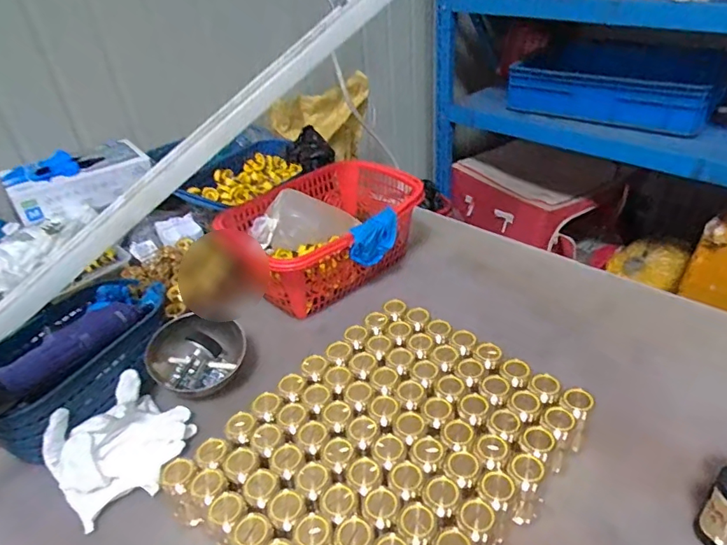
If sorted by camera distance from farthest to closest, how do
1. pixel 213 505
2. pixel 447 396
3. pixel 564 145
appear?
1. pixel 564 145
2. pixel 447 396
3. pixel 213 505

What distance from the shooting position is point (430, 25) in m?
1.47

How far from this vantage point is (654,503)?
45.8cm

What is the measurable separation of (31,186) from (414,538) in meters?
0.75

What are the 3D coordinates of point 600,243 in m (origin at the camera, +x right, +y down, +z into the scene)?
(0.778, -0.095, 1.666)

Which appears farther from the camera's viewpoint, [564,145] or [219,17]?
[564,145]

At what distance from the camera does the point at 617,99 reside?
4.138 ft

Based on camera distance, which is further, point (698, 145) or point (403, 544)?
point (698, 145)

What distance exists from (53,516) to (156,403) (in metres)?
0.14

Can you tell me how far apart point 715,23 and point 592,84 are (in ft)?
0.96

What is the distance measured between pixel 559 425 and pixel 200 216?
0.63 m

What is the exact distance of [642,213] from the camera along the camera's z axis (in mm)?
1609

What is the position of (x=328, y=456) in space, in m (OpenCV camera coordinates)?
(-0.031, 0.164, 0.452)

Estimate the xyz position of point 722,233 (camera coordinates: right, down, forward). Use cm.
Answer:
(83.6, -9.1, 118.4)

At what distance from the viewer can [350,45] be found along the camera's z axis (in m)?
1.27

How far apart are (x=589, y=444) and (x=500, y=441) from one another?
0.12 m

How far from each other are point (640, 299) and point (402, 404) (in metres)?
0.35

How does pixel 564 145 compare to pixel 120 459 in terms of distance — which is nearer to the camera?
pixel 120 459

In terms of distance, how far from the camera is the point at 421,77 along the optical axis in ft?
5.03

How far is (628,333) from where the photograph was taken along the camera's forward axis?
1.987 ft

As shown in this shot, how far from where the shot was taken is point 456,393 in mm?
504

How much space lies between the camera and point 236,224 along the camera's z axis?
75.1cm

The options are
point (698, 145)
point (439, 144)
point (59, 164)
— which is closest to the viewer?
point (59, 164)
